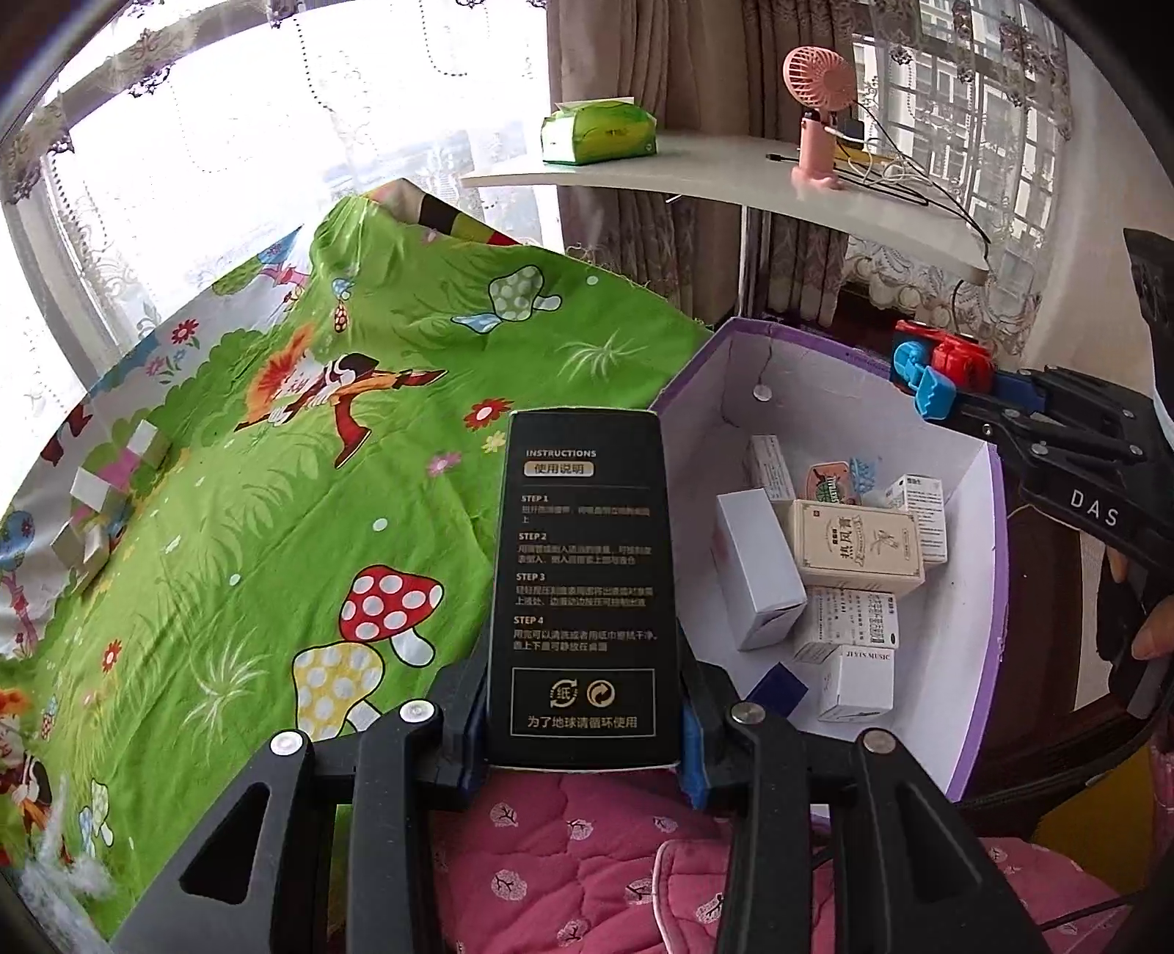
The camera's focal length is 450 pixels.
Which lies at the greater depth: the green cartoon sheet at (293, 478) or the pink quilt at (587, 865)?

green cartoon sheet

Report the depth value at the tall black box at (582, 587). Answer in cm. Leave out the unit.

9.1

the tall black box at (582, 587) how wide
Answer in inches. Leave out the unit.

1.4

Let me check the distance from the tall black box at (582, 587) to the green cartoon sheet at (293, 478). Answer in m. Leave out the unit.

0.307

